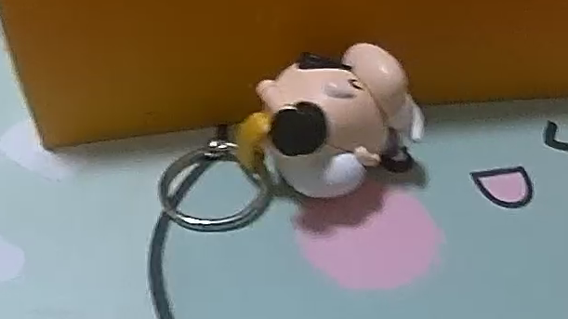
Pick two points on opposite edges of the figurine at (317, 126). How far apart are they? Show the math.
Real size ≈ 4.5 cm
Opposite edges: (240, 156), (407, 92)
Size in pixels = √((407 - 240)² + (156 - 92)²) = 179 px
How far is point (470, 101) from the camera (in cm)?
17.3
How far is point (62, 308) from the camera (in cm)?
12.8
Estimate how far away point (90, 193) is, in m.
0.150
